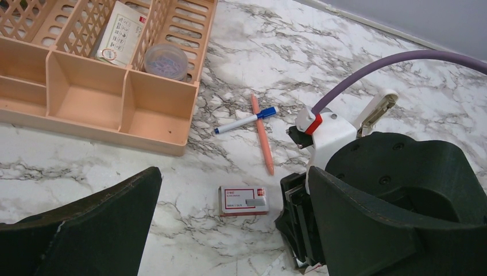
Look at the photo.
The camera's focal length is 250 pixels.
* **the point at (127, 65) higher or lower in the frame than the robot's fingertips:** higher
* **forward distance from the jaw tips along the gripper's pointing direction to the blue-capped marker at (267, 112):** 8.3 in
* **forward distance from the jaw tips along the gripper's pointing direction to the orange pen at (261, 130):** 7.4 in
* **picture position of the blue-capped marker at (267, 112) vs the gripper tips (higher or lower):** higher
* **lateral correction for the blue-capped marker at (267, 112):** right
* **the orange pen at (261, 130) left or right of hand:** right
